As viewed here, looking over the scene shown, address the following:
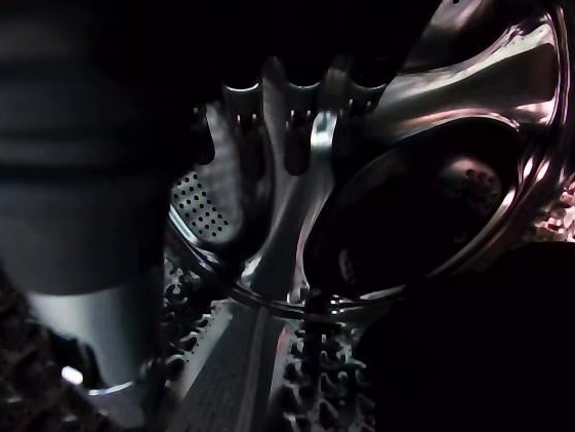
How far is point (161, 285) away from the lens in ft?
0.29

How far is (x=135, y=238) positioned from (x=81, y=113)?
3.0 cm

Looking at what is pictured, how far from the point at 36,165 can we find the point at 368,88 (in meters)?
0.10

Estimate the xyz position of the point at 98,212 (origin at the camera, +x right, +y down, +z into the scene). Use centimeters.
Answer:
(-3.9, -0.1, 6.4)

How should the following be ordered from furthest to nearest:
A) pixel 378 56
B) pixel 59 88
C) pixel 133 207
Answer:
pixel 378 56 > pixel 133 207 > pixel 59 88

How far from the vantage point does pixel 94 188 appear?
2.41 inches

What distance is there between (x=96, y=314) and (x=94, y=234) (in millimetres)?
23

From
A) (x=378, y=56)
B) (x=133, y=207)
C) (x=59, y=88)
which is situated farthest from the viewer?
(x=378, y=56)

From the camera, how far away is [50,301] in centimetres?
7.0

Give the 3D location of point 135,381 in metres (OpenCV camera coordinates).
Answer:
(-0.044, 0.048, 0.088)

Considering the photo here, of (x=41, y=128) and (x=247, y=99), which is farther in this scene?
(x=247, y=99)

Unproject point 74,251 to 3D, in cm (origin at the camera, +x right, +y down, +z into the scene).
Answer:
(-4.6, 0.8, 6.5)

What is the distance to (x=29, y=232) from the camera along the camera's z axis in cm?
6.0

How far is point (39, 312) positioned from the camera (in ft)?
0.23

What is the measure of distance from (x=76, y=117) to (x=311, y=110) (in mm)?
94

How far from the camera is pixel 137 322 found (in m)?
0.08

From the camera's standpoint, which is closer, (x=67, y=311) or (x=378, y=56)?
(x=67, y=311)

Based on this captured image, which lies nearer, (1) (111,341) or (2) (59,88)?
(2) (59,88)

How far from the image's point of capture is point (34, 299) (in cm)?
6.9

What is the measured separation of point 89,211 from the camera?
6.3 cm

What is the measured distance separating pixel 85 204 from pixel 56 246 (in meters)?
0.01

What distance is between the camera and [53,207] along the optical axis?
0.195ft
